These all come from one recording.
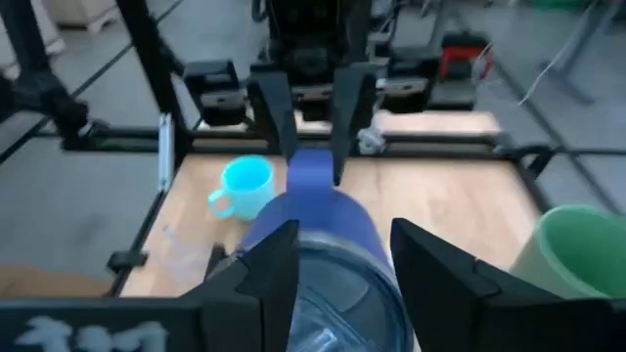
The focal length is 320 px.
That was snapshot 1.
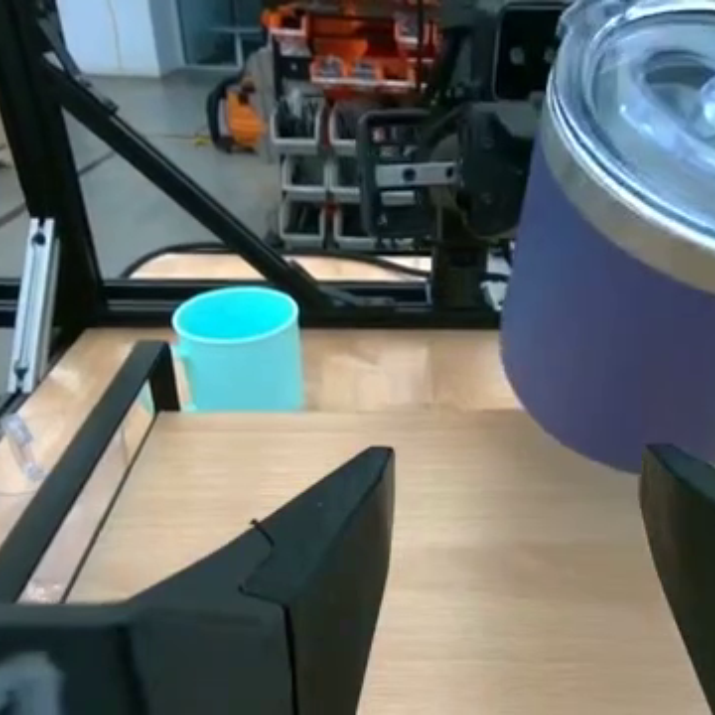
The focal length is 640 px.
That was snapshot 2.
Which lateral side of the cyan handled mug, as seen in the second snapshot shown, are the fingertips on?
right
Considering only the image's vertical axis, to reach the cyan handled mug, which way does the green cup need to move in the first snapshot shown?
up
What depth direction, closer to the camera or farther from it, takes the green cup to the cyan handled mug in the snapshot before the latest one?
farther
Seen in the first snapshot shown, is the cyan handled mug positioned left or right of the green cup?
left
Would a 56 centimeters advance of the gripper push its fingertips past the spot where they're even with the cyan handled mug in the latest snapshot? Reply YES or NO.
YES
